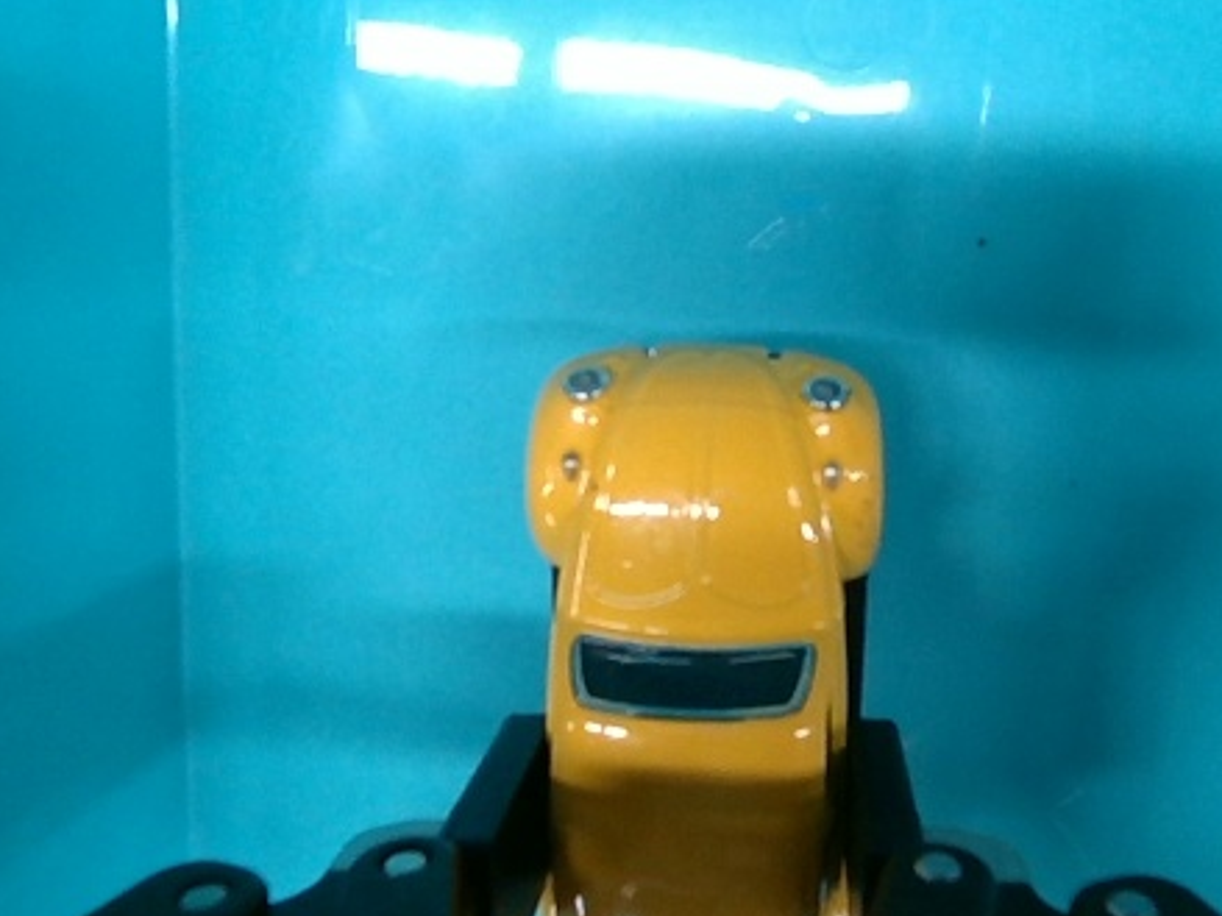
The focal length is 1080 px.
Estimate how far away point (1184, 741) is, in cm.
21.1
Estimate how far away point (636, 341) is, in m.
0.200
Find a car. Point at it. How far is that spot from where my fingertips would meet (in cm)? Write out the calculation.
Where the fingertips would meet: pixel (698, 818), depth ≈ 16.4 cm
Car: pixel (697, 680), depth ≈ 13.1 cm
Ahead = object depth - fingertip depth = 13.1 - 16.4 = -3.3 cm
Right of the fingertips ≈ 0.2 cm
Down from the fingertips ≈ -2.9 cm
Total distance = sqrt(ahead^2 + right^2 + down^2) = sqrt((-3.3)^2 + 0.2^2 + (-2.9)^2) = 4.4 cm
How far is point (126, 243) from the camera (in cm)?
18.6
